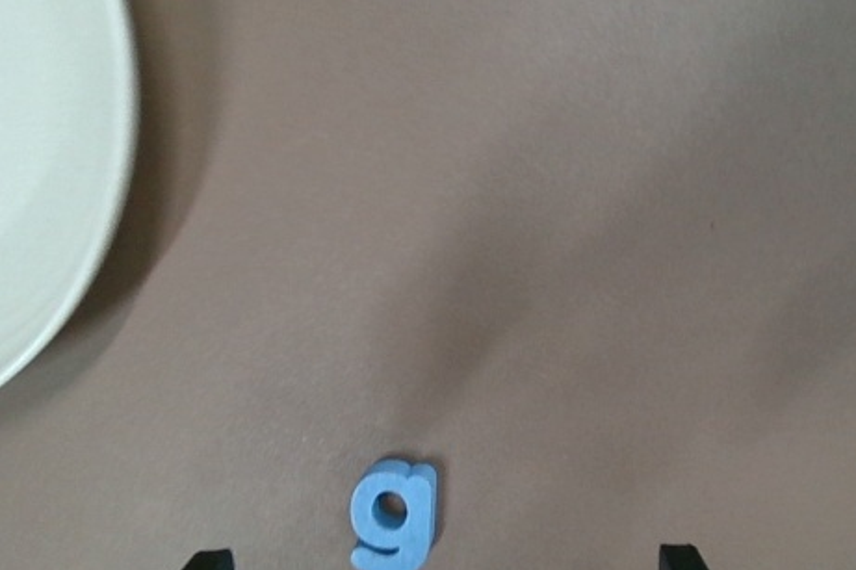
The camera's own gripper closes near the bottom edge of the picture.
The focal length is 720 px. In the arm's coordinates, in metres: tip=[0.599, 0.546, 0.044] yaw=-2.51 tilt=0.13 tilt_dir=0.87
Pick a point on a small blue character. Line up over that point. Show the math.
Small blue character: at (392, 504)
Where the gripper would land: (475, 484)
Offset right in the picture: about -0.023 m
Offset up in the picture: about -0.006 m
Picture right, in the arm's axes = (cos(yaw), sin(yaw)) = (cos(-2.51), sin(-2.51)) = (-0.807, -0.590)
Picture up, in the arm's axes = (-sin(yaw), cos(yaw)) = (0.590, -0.807)
Move = offset right * picture right + offset up * picture up = -0.023 * (-0.807, -0.590) + (-0.006) * (0.590, -0.807) = (0.015, 0.018) m
New position = tip + move = (0.599, 0.546) + (0.015, 0.018) = (0.614, 0.564) m
Length of the move = sqrt(0.015^2 + 0.018^2) = 0.023 m
Lined up to begin with (within 0.02 m)? 0.023 >= 0.02, so no
